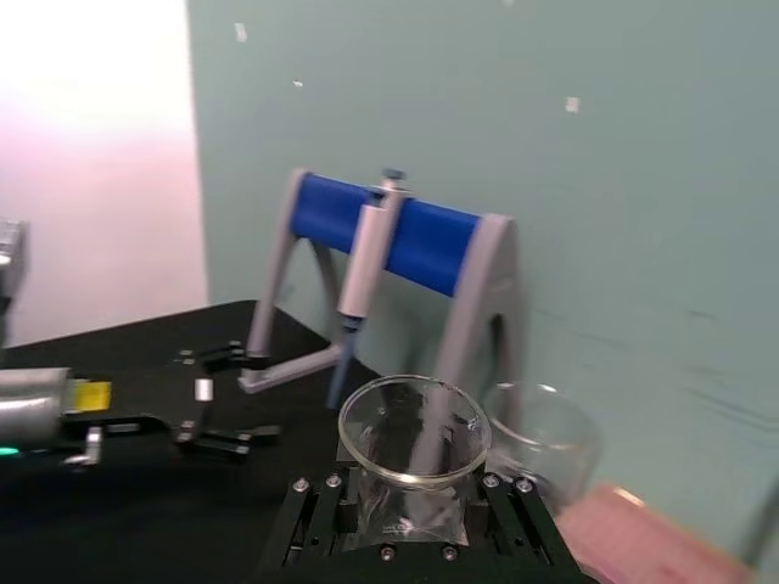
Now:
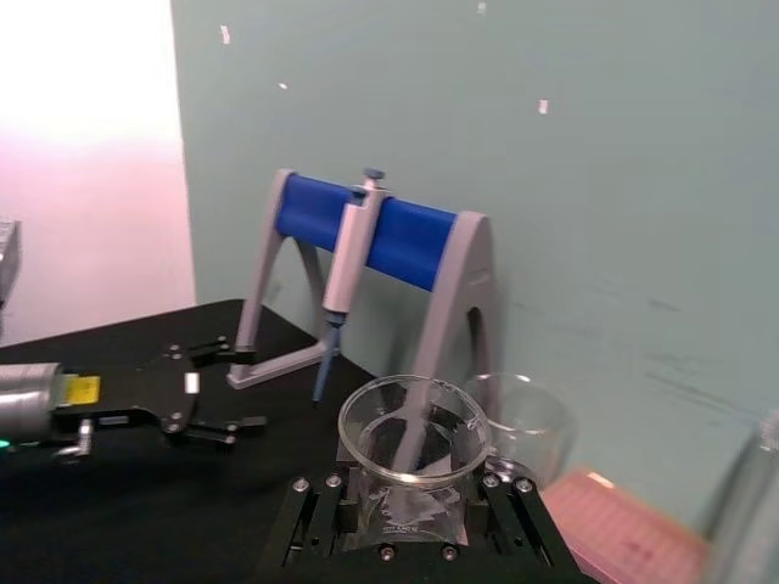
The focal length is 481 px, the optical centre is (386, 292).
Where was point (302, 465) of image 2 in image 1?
[315, 473]
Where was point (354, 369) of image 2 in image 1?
[369, 374]
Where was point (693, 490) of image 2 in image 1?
[730, 512]
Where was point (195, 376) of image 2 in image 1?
[206, 382]
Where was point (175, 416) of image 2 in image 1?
[186, 425]
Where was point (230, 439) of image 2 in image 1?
[243, 449]
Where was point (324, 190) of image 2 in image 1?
[341, 190]
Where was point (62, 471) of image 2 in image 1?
[71, 477]
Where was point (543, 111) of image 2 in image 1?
[571, 108]
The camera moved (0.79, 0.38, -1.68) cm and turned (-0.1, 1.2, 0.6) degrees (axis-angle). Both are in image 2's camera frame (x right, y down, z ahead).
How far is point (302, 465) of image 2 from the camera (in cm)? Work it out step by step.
Same point in image 1: (315, 473)
Lens distortion: small
Corrected for the turn = (315, 473) rotated by (0.1, -1.2, -0.6) degrees = (307, 473)
Disparity in y = 473 - 465 = 8 px, too small to triangulate
Estimated depth: about 48.9 cm
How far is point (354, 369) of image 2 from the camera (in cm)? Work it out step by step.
Same point in image 1: (369, 374)
Lens distortion: small
Corrected for the turn = (369, 374) rotated by (0.1, -1.2, -0.6) degrees = (360, 373)
Disparity in x = 360 - 354 = 6 px, too small to triangulate
Estimated depth: about 68.2 cm
